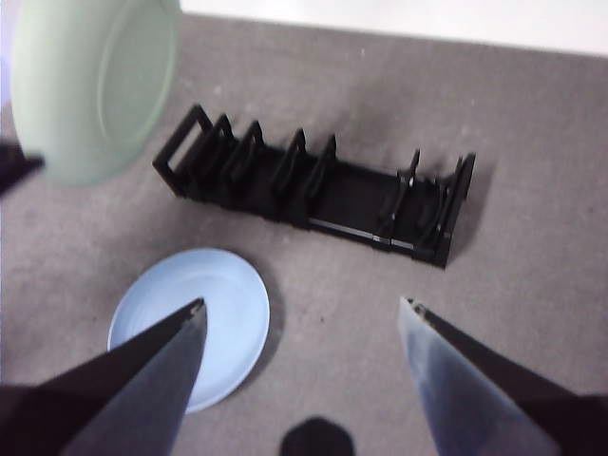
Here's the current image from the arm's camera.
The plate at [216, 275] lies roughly 0.442 meters from the fingertips.
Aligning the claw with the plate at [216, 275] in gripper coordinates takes 0.123 meters left and 0.189 meters down.
